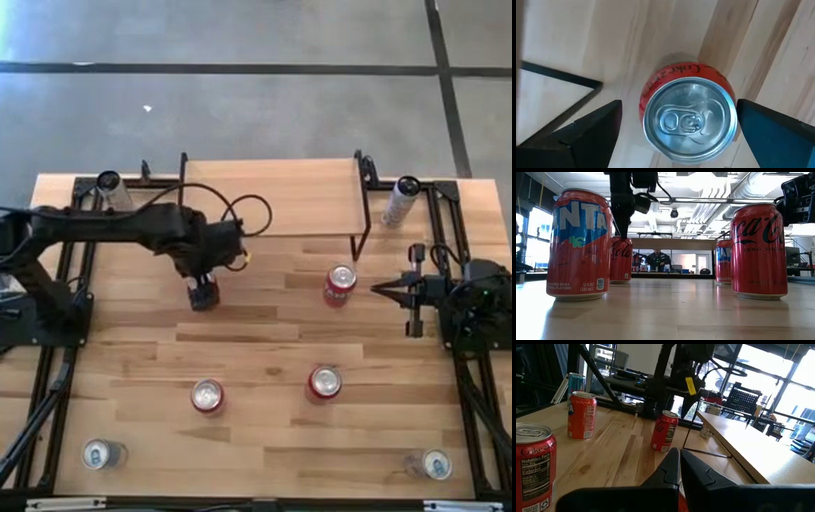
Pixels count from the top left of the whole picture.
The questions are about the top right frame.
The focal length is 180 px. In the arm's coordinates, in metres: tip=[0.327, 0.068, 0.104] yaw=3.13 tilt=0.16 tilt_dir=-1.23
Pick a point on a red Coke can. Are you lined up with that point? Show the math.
Red Coke can: at (688, 121)
Where the gripper would land: (681, 108)
Offset right in the picture: about 0.004 m
Offset up in the picture: about -0.004 m
Picture right, in the arm's axes = (cos(yaw), sin(yaw)) = (cos(3.13), sin(3.13)) = (-1.000, 0.012)
Picture up, in the arm's axes = (-sin(yaw), cos(yaw)) = (-0.012, -1.000)
Move = offset right * picture right + offset up * picture up = 0.004 * (-1.000, 0.012) + (-0.004) * (-0.012, -1.000) = (-0.004, 0.004) m
Goal = tip + move = (0.327, 0.068) + (-0.004, 0.004) = (0.323, 0.072) m
Length of the move = sqrt((-0.004)^2 + 0.004^2) = 0.006 m
Lined up (within 0.02 m)? 0.006 < 0.02, so yes
